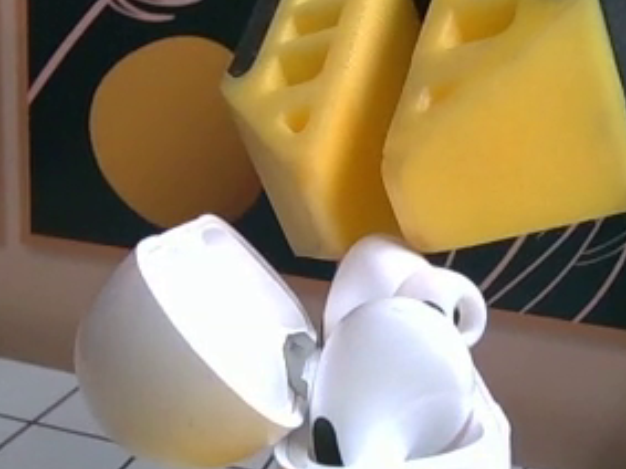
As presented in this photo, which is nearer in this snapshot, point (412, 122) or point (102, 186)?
point (412, 122)

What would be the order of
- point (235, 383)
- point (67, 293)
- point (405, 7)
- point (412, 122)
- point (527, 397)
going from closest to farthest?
1. point (235, 383)
2. point (412, 122)
3. point (405, 7)
4. point (527, 397)
5. point (67, 293)

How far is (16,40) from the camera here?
830 mm

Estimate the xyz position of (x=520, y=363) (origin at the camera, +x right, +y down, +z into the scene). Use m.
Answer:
(0.186, 0.116, 0.768)

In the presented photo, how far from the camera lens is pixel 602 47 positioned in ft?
0.371

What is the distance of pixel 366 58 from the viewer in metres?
0.136

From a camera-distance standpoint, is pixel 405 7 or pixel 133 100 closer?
pixel 405 7

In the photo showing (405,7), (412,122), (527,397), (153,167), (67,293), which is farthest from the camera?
(67,293)

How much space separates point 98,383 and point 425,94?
57 mm

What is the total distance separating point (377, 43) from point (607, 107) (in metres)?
0.040

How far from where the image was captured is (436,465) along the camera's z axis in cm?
7.8

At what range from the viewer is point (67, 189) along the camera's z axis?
2.806ft

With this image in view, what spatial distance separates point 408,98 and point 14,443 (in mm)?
662

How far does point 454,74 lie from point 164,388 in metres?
0.058

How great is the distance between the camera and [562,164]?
11.7 cm

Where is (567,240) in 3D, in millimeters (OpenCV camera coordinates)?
(217, 5, 731)

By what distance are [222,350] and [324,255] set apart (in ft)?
0.146

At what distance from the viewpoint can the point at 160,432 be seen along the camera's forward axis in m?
0.086

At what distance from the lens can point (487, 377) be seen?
780 millimetres

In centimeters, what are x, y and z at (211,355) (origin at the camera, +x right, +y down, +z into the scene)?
(-0.9, 1.1, 8.2)

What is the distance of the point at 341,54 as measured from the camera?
0.135m

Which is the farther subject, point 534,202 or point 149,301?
point 534,202
